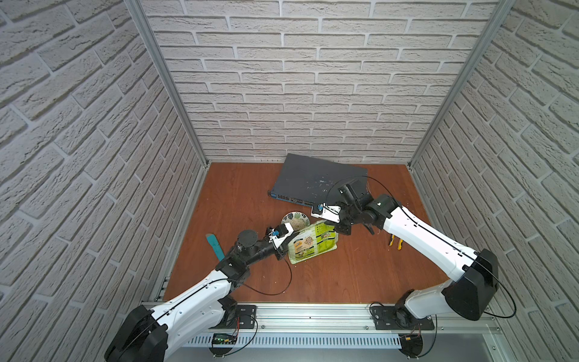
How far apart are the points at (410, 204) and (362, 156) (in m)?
0.362
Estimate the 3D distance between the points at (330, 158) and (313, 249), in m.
0.594
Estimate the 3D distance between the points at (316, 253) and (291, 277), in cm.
26.0
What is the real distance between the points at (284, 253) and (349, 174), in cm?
61.2
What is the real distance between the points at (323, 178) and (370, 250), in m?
0.403
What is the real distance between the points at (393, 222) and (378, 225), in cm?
5.4
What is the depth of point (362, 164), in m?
1.252
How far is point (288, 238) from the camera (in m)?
0.654
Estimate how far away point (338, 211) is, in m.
0.684
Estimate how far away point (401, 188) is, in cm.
111.6
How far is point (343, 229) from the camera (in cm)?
69.3
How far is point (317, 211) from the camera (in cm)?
66.8
